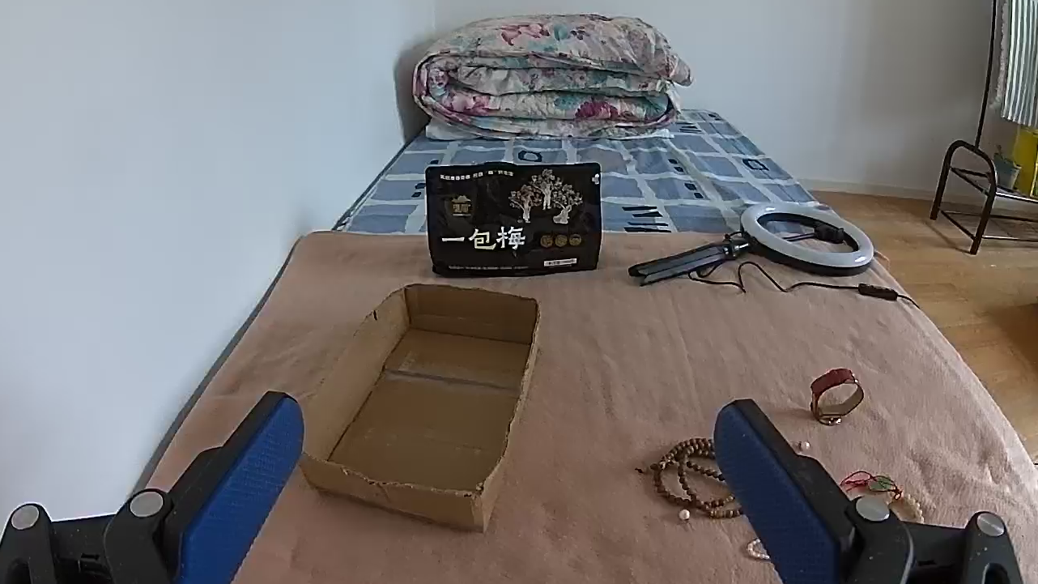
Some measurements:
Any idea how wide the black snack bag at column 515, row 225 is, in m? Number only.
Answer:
0.151
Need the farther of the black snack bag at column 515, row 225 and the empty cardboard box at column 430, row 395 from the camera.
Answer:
black snack bag
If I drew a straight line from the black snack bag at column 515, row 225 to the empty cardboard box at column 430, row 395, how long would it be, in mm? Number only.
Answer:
270
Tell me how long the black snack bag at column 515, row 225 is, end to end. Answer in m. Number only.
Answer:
0.236
